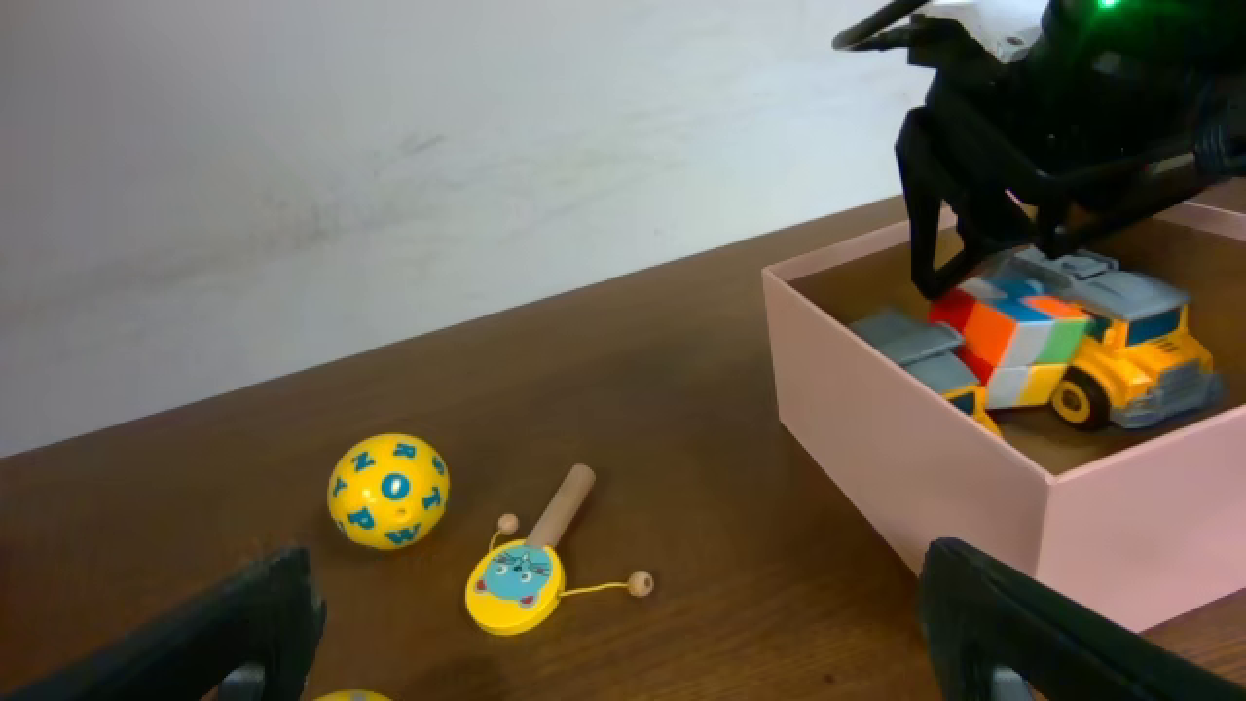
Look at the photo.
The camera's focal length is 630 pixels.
How far is the wooden handle from me, looking through this camera?
Answer: 13.6 inches
the one-eyed yellow ball seen at (392, 476) broader than 1.3 inches
Return a boolean.
Answer: True
Where along the depth axis is the one-eyed yellow ball seen at (392, 476), counting from the camera?
Answer: 13.0 inches
